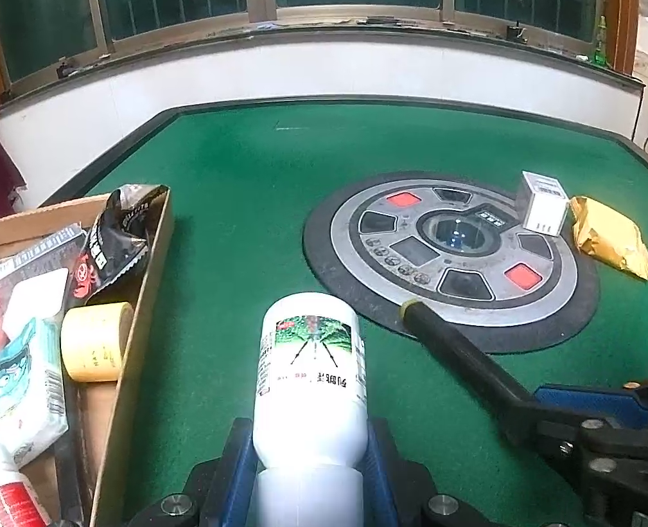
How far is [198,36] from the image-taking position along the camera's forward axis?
118.0 cm

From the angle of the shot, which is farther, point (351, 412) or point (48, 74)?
point (48, 74)

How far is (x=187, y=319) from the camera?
22.1 centimetres

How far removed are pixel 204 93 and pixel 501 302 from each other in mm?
1313

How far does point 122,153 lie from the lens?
0.485m

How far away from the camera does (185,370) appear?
190mm

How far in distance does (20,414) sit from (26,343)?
0.144 ft

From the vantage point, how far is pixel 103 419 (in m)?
0.158

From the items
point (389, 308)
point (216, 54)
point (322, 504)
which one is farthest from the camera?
point (216, 54)

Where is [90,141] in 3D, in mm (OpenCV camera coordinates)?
(-919, -534, 1337)

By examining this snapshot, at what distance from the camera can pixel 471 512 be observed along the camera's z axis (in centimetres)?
6.7

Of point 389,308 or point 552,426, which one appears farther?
point 389,308

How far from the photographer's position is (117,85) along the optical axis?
4.006ft

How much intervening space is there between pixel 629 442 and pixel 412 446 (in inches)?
3.73

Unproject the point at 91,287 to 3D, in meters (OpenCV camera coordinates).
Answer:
(-0.127, 0.009, 0.189)

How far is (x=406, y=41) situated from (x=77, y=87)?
3.946ft

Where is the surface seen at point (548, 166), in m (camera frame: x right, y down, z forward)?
(0.271, -0.128, 0.416)

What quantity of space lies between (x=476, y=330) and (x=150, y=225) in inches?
8.65

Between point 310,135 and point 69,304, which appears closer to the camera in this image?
point 69,304

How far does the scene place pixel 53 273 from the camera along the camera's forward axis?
0.704ft

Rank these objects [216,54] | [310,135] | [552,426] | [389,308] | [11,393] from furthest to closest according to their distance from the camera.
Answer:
[216,54] → [310,135] → [389,308] → [11,393] → [552,426]

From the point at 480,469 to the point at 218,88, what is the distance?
137.4 cm

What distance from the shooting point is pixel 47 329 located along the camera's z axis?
0.529ft
